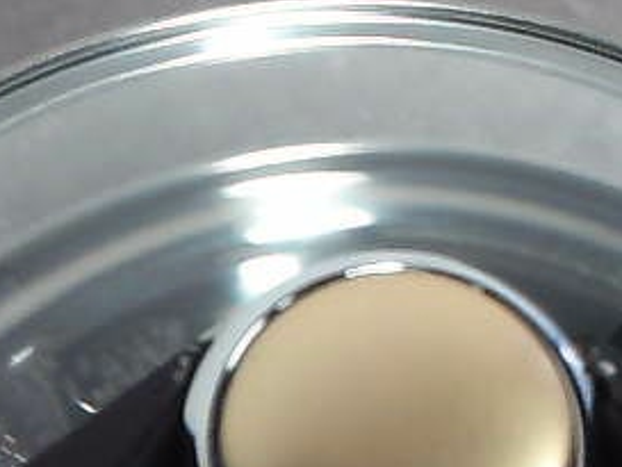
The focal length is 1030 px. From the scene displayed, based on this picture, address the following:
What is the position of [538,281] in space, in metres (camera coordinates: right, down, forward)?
(0.038, 0.008, 0.172)

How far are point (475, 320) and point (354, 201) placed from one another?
0.07 m

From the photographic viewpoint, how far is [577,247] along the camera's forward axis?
17.1cm

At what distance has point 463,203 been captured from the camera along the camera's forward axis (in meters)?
0.18

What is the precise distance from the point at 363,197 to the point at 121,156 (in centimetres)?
4.1

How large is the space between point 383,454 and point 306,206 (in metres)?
0.08

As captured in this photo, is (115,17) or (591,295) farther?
(115,17)

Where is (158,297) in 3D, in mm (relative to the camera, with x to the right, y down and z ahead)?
(-25, 10, 172)

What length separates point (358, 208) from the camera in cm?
17.7

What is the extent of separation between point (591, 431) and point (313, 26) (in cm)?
9.9

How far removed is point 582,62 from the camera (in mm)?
180

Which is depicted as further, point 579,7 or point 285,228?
point 579,7

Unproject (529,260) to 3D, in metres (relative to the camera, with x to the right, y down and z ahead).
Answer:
(0.037, 0.005, 0.172)

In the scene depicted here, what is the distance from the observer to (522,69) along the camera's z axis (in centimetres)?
18.1

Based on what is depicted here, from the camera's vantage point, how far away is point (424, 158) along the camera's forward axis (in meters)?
0.18

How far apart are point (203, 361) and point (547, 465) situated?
42 millimetres

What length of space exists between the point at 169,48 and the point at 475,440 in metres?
0.11

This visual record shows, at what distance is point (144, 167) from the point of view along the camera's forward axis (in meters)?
0.18

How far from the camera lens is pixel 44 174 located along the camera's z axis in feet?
0.57

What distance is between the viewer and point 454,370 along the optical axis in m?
0.10
